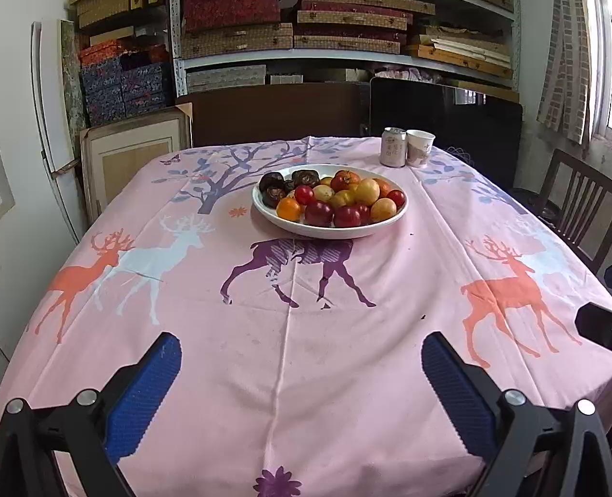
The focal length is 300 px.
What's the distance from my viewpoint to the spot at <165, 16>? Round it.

About 47 in

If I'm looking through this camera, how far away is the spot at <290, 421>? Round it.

About 8 in

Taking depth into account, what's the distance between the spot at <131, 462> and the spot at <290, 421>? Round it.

About 5 in

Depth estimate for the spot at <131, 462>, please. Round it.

About 6 in

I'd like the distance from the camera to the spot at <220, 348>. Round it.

About 11 in

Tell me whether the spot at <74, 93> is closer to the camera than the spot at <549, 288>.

No

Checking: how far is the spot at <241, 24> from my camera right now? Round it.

About 41 in

